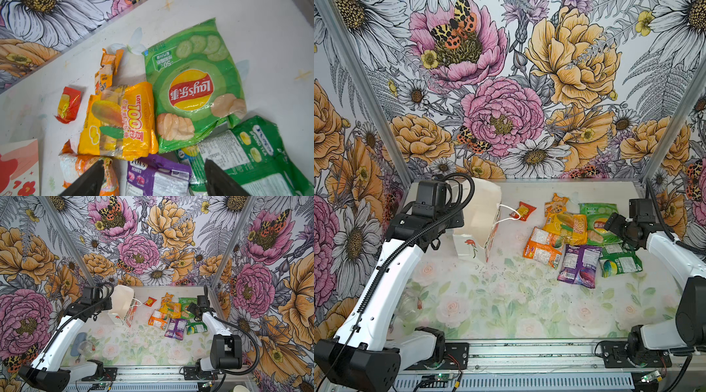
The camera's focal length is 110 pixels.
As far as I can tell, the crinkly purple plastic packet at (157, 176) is 193 millimetres from the camera.
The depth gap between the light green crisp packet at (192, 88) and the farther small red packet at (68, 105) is 99 millimetres.
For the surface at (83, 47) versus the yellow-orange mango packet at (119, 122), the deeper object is the surface at (83, 47).
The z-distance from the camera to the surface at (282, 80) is 186 millimetres.
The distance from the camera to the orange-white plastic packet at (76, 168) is 210 millimetres.
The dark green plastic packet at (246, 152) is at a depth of 164 millimetres.
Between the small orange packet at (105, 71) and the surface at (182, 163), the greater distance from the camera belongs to the small orange packet at (105, 71).
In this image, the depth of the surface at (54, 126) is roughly 353 millimetres.
